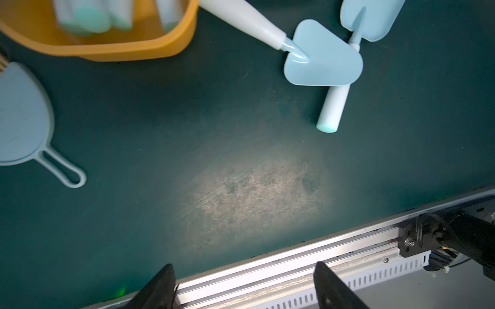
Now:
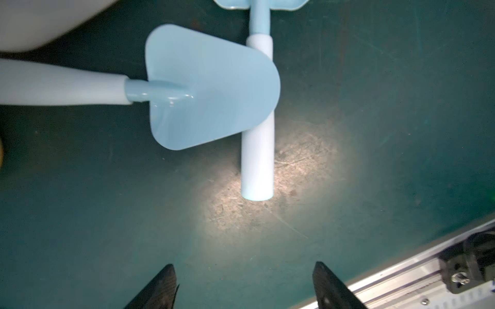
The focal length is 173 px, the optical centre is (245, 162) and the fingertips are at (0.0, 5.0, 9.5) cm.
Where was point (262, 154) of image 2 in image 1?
[338, 103]
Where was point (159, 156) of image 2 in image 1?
[272, 88]
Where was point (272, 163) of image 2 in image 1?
[341, 110]
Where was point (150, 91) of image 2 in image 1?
[293, 47]
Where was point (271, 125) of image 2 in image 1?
[347, 90]
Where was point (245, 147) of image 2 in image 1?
[329, 96]
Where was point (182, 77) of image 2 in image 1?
[310, 48]
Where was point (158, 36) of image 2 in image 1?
[306, 23]
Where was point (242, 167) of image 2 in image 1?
[323, 109]
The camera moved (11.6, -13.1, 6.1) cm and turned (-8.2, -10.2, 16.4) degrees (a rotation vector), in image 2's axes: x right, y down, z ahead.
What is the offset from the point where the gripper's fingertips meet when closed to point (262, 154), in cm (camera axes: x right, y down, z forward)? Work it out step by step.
Same point in image 1: (338, 103)
Lens distortion: small
Corrected for the turn = (338, 103) rotated by (8.2, 10.2, -16.4) degrees = (362, 30)
Shift in y = 30 − 154 = -124 px
Pixels from centre = 30 − 162 = -132 px
Depth = (focal length × move down − pixels from centre × move ahead) / shift = (173 × (-13.1) − (-132) × 6.1) / (-124) = (-2266.3 − (-805.2)) / (-124) = -1461.1 / (-124) = 11.8 cm
Right of the camera = (x − centre x) × depth / focal length = (262 − 245) × 11.8 / 173 = 1.2 cm
Down from the camera = (y − centre y) × depth / focal length = (154 − 162) × 11.8 / 173 = -0.5 cm
From the fingertips = (right, down, depth) − fingertips = (1.2, -0.5, 11.8) − (0.0, 5.0, 9.5) = (1.2, -5.5, 2.3) cm
Would closing now pinch that exact spot? no
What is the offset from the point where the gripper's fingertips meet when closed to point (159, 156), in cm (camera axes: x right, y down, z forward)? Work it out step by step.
Same point in image 1: (272, 88)
Lens distortion: small
Corrected for the turn = (272, 88) rotated by (8.2, 10.2, -16.4) degrees = (279, 43)
Shift in x = 279 − 159 = 120 px
Pixels from centre = 279 − 245 = 34 px
Depth = (focal length × move right − pixels from centre × move ahead) / shift = (173 × 11.6 − 34 × 6.1) / 120 = (2006.8 − 207.4) / 120 = 1799.4 / 120 = 15.0 cm
Right of the camera = (x − centre x) × depth / focal length = (159 − 245) × 15.0 / 173 = -7.5 cm
Down from the camera = (y − centre y) × depth / focal length = (156 − 162) × 15.0 / 173 = -0.5 cm
From the fingertips = (right, down, depth) − fingertips = (-7.5, -0.5, 15.0) − (0.0, 5.0, 9.5) = (-7.5, -5.5, 5.5) cm
Would closing now pinch that exact spot? no
